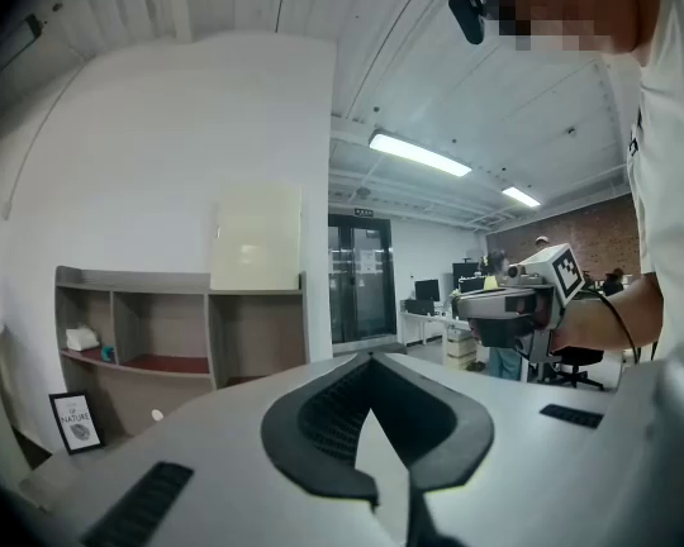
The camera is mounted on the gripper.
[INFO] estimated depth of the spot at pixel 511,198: 279 cm
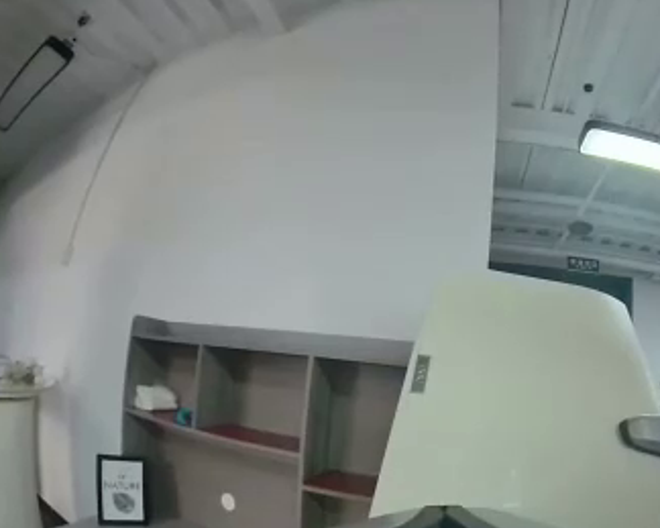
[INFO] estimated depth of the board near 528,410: 18 cm
